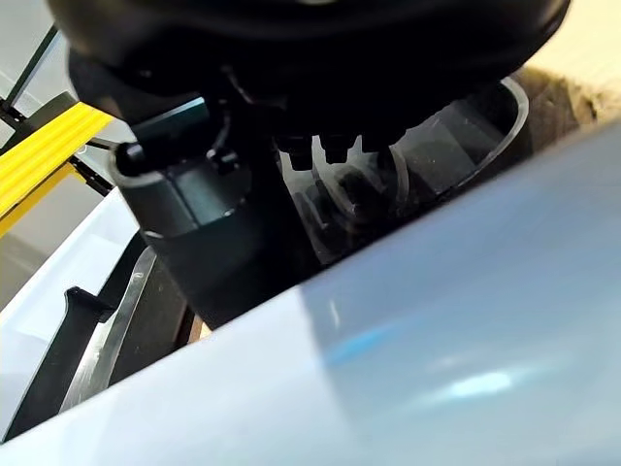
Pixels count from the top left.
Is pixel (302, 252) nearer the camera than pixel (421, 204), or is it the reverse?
pixel (302, 252)
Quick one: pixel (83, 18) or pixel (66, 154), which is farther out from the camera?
pixel (66, 154)
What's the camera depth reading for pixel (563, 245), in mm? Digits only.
44
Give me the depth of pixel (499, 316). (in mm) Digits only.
37
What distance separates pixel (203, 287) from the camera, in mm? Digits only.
65
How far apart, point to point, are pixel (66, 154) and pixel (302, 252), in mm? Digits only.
580
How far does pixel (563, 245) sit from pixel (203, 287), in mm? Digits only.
66
